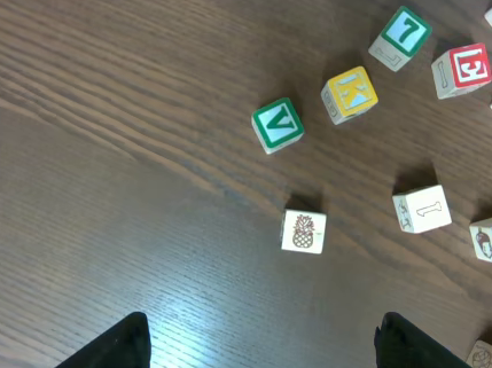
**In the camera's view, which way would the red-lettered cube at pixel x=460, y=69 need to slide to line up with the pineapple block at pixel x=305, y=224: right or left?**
left

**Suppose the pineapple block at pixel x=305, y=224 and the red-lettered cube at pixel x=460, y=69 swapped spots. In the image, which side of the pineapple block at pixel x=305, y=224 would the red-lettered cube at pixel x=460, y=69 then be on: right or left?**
left

